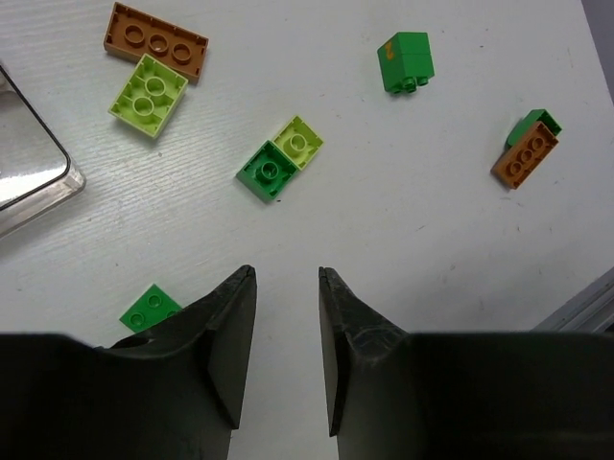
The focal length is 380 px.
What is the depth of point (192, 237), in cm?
27.5
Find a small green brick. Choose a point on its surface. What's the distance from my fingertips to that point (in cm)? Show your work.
Where the fingertips would meet: at (286, 275), depth ≈ 14.9 cm
Small green brick: at (146, 104), depth ≈ 25.1 cm
Forward = object depth - fingertip depth = 25.1 - 14.9 = 10.2 cm
Right of the fingertips ≈ -9.8 cm
Down from the fingertips ≈ -10.3 cm
Distance = sqrt(forward^2 + right^2 + down^2) = sqrt(10.2^2 + (-9.8)^2 + (-10.3)^2) = 17.5 cm
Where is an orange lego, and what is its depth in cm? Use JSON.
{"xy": [135, 34], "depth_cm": 25.9}
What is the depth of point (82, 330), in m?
0.246
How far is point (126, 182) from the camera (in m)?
0.260
